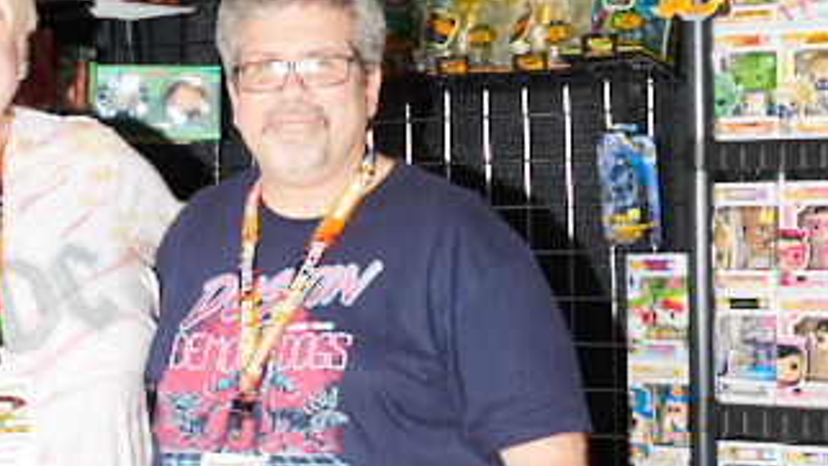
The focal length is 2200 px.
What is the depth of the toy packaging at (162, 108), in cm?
402.3
